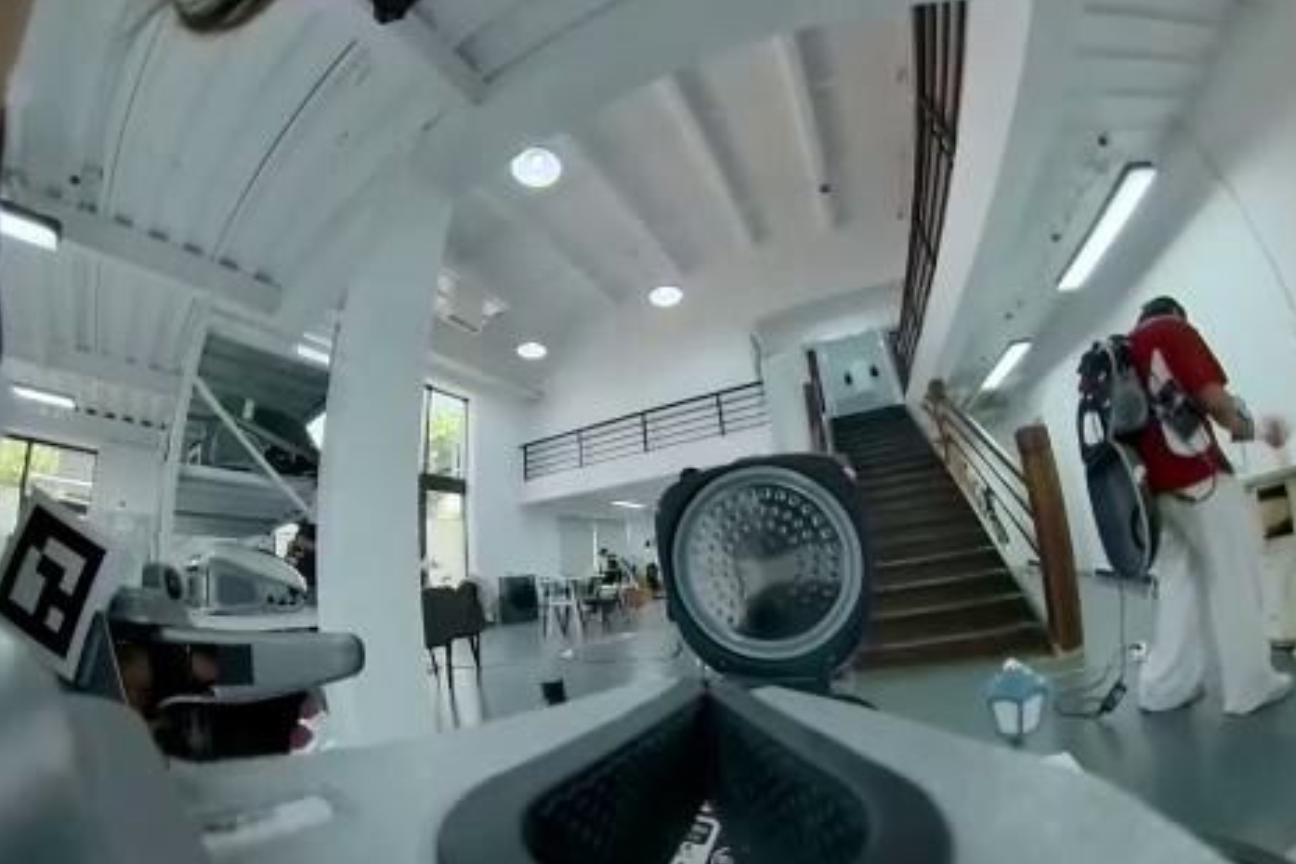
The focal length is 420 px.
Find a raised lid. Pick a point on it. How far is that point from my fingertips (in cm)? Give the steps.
Where the fingertips would meet: pixel (683, 665), depth: about 10.7 cm
Raised lid: pixel (762, 564), depth: about 50.1 cm
Ahead = object depth - fingertip depth = 50.1 - 10.7 = 39.4 cm
Right of the fingertips: about 7.1 cm
Down from the fingertips: about 6.4 cm
Straight-line distance = sqrt(ahead^2 + right^2 + down^2) = sqrt(39.4^2 + 7.1^2 + 6.4^2) = 40.5 cm
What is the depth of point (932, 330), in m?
3.724
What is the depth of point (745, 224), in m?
6.689
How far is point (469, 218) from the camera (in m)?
5.026
